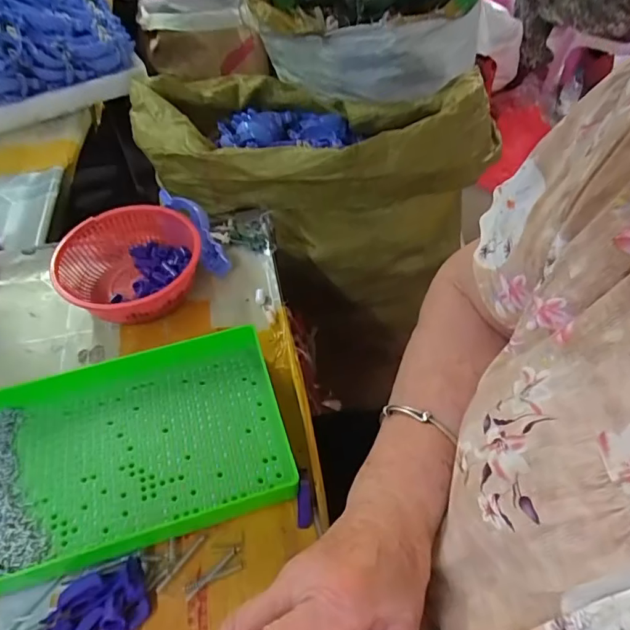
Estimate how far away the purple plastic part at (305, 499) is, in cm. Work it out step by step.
Edges: (305, 470), (305, 529)
Real size ~ 4.3 cm
Size in the image = 529 - 470 = 59 px
Focal length ~ 490 px
Depth = focal length * real size / size in the image = 490 * 4.3 / 59 = 35.7 cm
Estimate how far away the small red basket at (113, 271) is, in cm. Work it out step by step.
Edges: (49, 264), (198, 264)
Real size ~ 14.6 cm
Size in the image = 198 - 49 = 149 px
Depth = focal length * real size / size in the image = 490 * 14.6 / 149 = 48.0 cm
